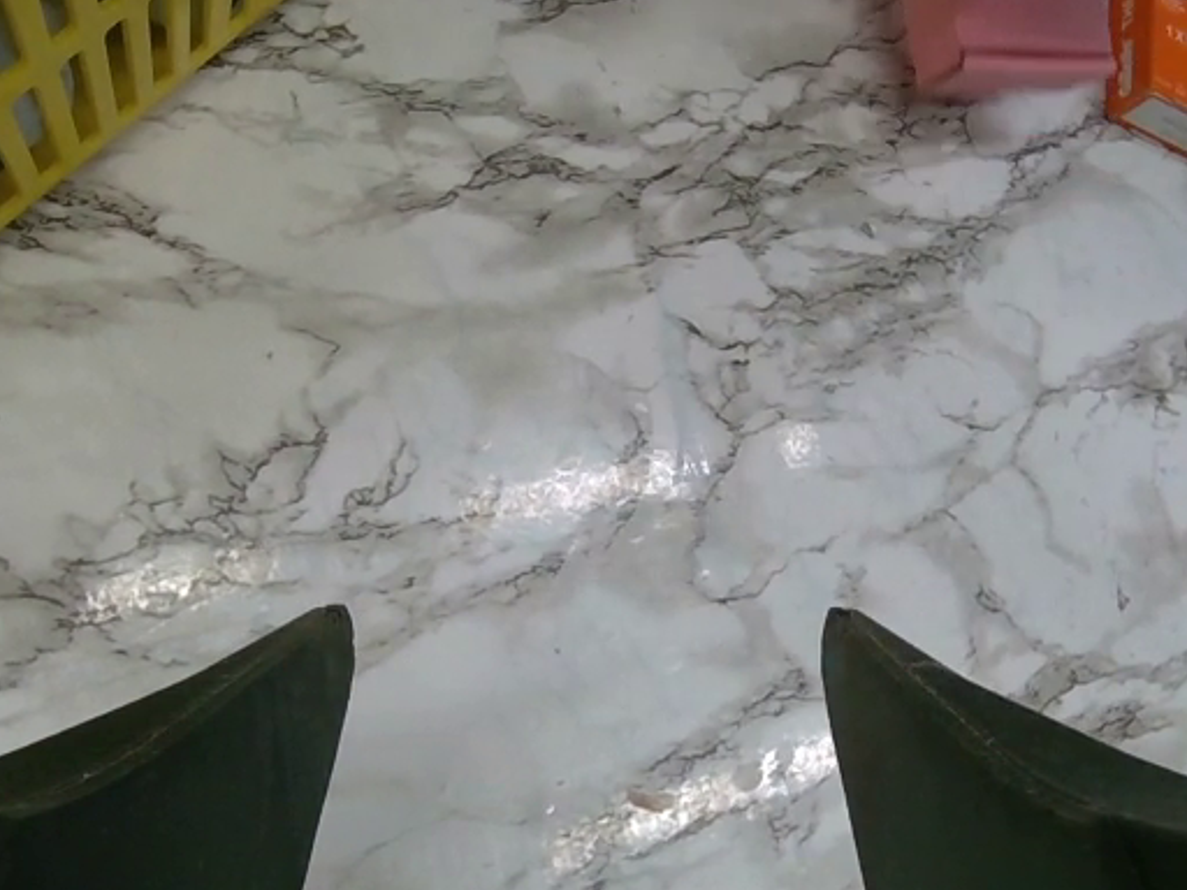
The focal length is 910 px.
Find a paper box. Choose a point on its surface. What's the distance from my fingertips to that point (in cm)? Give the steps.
Where the fingertips would meet: pixel (583, 631), depth: about 14.9 cm
Paper box: pixel (1005, 19), depth: about 32.8 cm
Ahead = object depth - fingertip depth = 32.8 - 14.9 = 17.9 cm
Right of the fingertips: about 14.6 cm
Down from the fingertips: about -20.0 cm
Distance = sqrt(ahead^2 + right^2 + down^2) = sqrt(17.9^2 + 14.6^2 + (-20.0)^2) = 30.6 cm
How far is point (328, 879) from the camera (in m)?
0.253
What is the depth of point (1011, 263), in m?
0.378
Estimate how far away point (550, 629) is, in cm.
28.6
